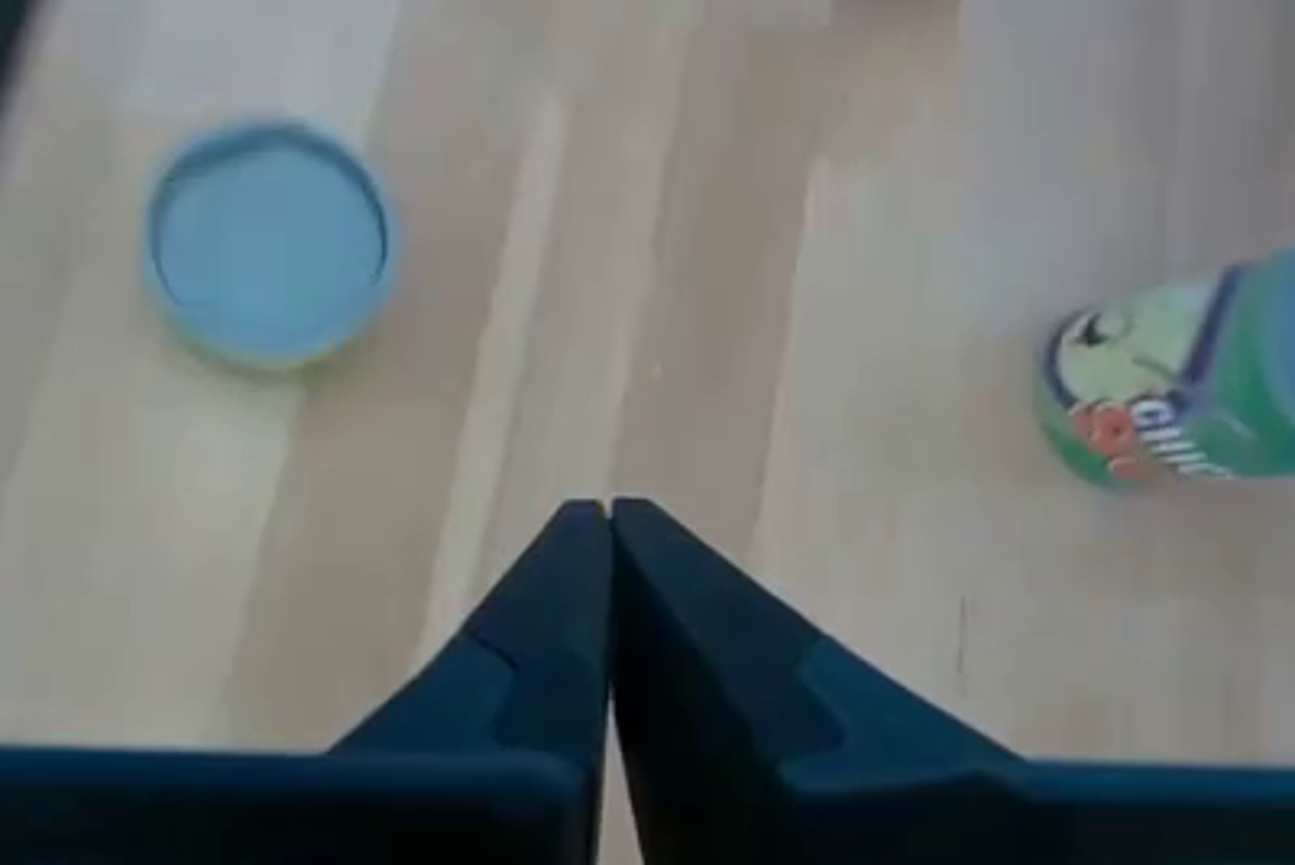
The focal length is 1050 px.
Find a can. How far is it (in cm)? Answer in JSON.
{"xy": [1264, 367], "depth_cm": 27.2}
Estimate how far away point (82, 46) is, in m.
0.301
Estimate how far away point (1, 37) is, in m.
0.289
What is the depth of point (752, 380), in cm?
32.8
